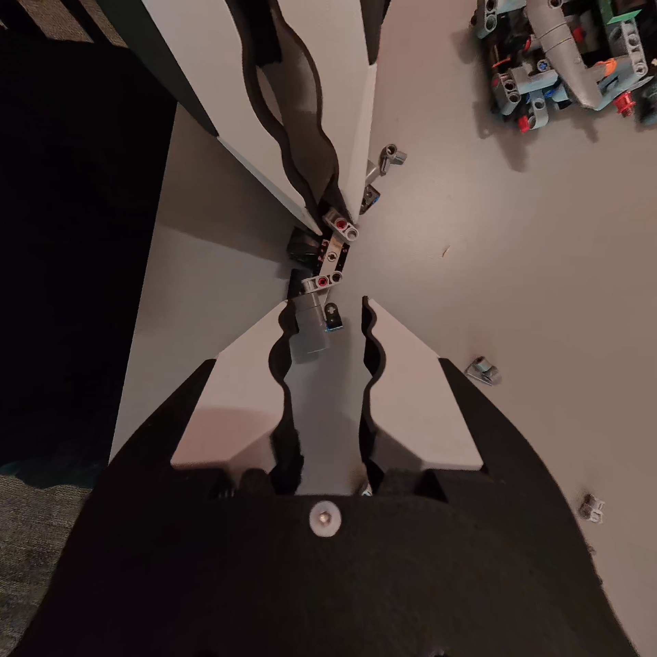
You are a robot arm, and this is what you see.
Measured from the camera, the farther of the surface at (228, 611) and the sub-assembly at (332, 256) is the sub-assembly at (332, 256).
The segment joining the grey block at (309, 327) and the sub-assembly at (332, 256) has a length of 4cm.
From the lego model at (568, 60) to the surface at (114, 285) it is 28cm.
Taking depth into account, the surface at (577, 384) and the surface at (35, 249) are 34cm apart.
